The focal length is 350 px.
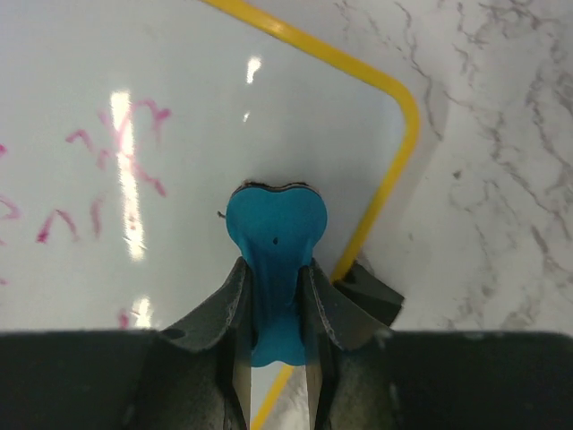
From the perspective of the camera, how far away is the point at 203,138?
14.6 centimetres

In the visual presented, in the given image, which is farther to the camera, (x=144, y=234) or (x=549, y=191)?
(x=144, y=234)

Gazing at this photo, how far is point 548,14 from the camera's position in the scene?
0.428 feet

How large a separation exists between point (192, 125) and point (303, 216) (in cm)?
6.1

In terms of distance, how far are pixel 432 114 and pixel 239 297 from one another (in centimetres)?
11.7

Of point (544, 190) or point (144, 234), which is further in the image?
point (144, 234)

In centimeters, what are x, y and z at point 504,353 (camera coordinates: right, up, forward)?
(2.1, -1.3, 3.3)

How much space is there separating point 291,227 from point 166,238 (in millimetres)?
63

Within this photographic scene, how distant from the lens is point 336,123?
0.496 feet

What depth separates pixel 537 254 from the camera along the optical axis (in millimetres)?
132

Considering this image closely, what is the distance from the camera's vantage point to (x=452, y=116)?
0.490 ft

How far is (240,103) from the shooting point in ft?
0.471

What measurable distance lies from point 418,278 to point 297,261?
0.206 feet

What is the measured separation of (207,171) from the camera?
14.9cm

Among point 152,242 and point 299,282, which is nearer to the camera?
point 299,282

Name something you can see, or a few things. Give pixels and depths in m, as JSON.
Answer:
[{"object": "blue eraser", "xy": [275, 237], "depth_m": 0.130}, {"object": "board", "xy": [134, 90], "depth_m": 0.142}]

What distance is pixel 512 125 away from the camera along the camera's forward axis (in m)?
0.137

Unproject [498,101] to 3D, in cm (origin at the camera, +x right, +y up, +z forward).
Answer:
(8.6, 4.6, 14.0)
